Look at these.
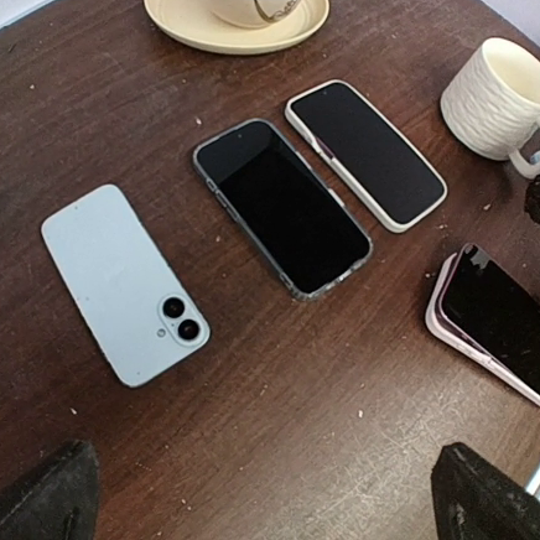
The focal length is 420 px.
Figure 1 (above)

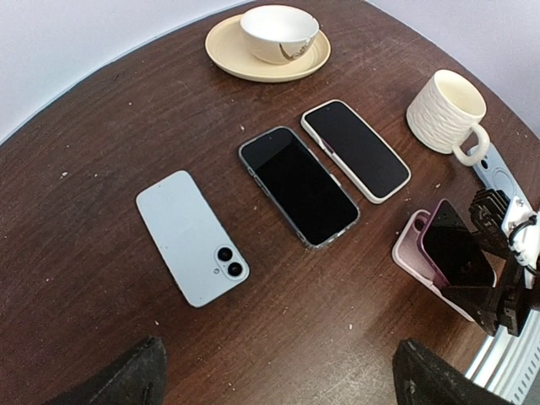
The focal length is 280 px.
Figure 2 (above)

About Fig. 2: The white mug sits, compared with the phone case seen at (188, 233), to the right in the photo.
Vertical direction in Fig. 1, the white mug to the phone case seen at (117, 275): down.
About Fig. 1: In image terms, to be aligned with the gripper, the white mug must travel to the left.
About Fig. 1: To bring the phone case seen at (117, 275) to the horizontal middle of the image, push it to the right.
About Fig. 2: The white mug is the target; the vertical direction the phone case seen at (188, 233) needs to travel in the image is up.
